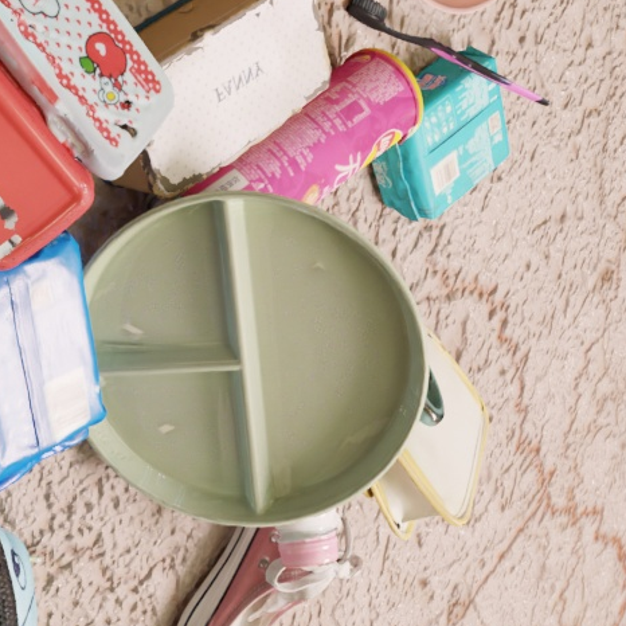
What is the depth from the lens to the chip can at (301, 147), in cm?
82.9
